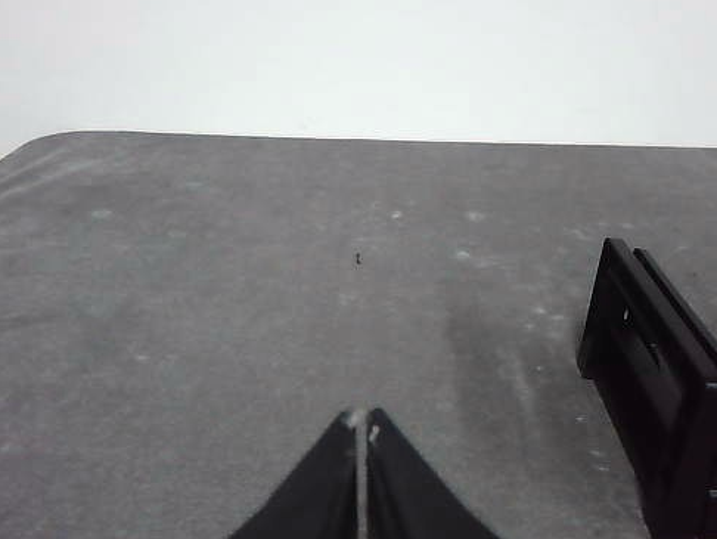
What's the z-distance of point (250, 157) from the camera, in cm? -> 68.0 centimeters
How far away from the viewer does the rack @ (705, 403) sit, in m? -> 0.235 meters
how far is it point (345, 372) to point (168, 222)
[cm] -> 24.5 centimeters
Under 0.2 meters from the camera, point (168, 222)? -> no
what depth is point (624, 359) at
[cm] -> 31.2 centimeters
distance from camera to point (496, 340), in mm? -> 391 millimeters
